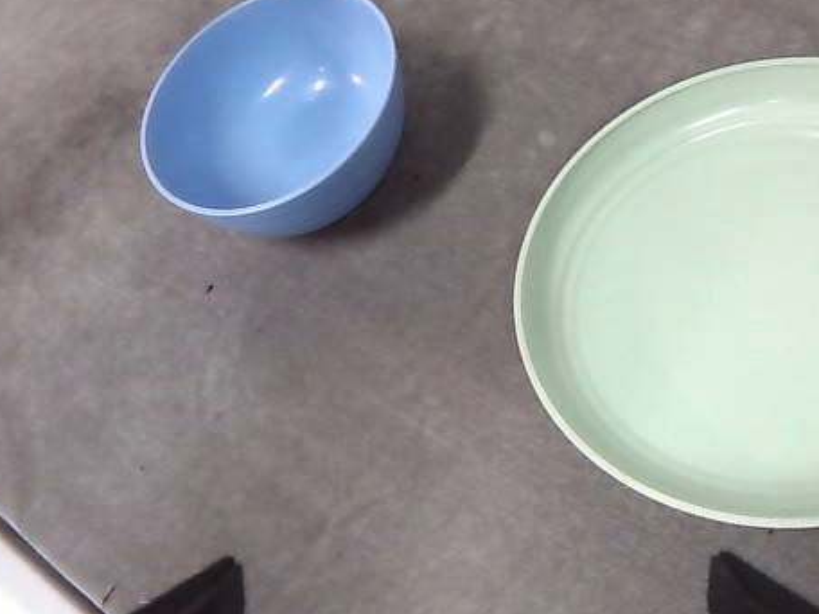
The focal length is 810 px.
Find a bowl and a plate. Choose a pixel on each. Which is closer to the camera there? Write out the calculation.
Bowl: pixel (272, 121), depth ≈ 44.0 cm
Plate: pixel (774, 304), depth ≈ 32.6 cm
Depths: 32.6 < 44.0
Answer: plate
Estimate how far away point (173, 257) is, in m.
0.442
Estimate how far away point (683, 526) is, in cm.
30.9
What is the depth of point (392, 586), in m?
0.334
